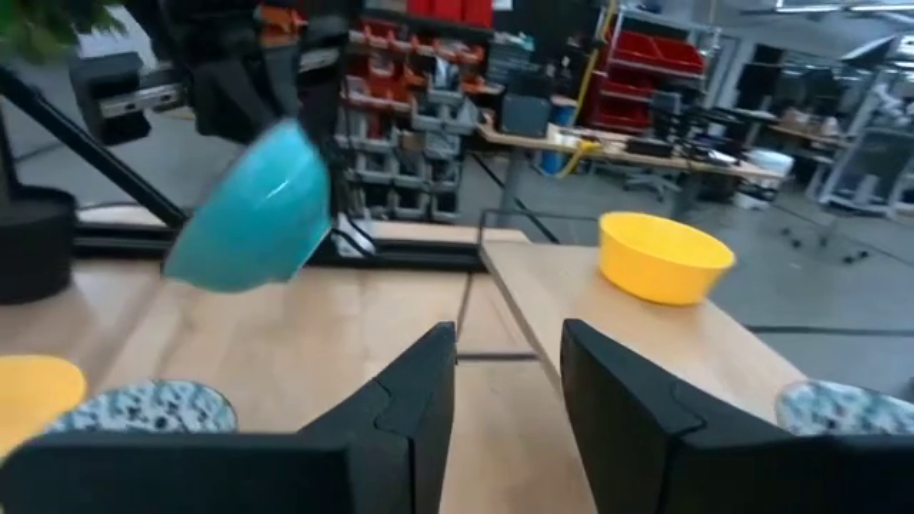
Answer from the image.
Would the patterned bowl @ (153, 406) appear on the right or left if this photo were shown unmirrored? left
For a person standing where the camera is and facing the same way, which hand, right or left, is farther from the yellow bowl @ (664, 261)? left
